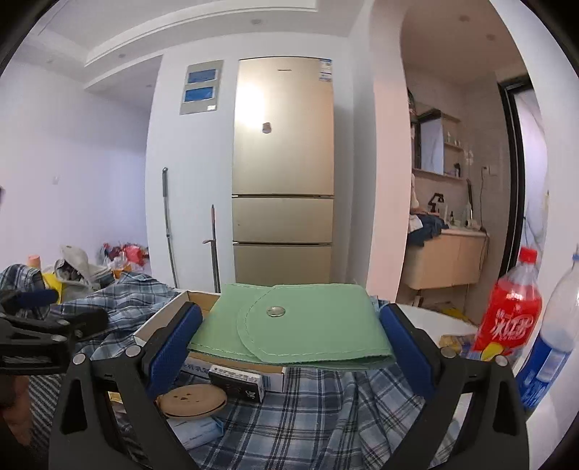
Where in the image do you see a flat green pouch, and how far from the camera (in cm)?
(290, 325), 10.0 cm

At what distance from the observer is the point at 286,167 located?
1.083 m

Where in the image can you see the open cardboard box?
(170,316)

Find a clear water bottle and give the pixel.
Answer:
[554,344]

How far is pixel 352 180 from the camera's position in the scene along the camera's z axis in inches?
63.38

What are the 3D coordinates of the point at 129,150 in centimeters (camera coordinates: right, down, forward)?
(-247.6, -141.0, 260.3)

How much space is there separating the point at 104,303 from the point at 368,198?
136.1 cm

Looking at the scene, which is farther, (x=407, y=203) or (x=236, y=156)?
(x=407, y=203)

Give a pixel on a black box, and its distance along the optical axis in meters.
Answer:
(235, 381), 0.216 meters

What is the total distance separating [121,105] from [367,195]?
11.744ft

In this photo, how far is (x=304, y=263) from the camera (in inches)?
46.54

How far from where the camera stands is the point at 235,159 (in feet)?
3.522

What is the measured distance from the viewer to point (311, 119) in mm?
1027

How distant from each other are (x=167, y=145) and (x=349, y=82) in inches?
62.44

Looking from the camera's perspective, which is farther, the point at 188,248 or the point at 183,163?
the point at 188,248

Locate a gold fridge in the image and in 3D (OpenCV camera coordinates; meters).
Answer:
(282, 181), at (-0.030, -0.304, 1.098)

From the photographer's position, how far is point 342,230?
5.556 ft

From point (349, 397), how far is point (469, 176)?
7.307 ft

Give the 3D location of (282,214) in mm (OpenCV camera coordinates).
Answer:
(-32, -139, 1133)

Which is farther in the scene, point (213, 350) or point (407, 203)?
point (407, 203)

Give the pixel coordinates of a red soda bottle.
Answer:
[507,318]

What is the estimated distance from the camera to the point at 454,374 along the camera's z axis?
49 mm

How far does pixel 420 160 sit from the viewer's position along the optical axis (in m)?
1.652
